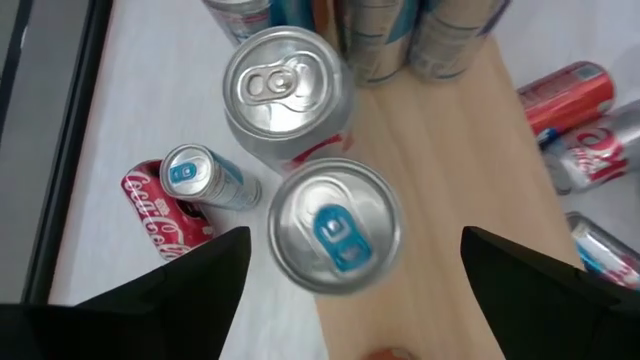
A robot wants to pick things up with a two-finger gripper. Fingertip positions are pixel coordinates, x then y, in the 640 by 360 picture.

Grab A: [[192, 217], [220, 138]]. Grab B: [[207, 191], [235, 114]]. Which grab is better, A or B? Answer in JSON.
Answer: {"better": "A", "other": "finger_hits_object"}

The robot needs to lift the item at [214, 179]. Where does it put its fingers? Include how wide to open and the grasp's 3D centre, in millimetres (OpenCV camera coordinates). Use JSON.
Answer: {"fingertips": [[190, 212], [216, 141]], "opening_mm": 73, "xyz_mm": [-116, -6, 314]}

